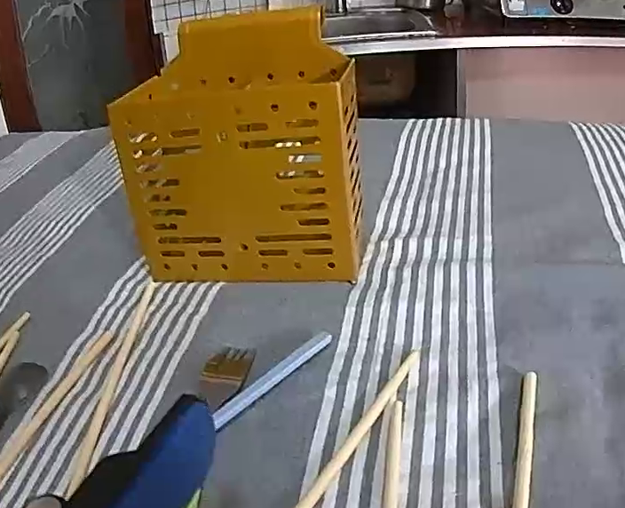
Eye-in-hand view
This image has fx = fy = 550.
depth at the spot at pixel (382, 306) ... 0.310 meters
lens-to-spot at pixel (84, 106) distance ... 1.702 meters
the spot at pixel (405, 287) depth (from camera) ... 0.320 meters
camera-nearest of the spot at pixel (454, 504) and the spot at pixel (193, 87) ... the spot at pixel (454, 504)
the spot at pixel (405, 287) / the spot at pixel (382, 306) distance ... 0.021 meters
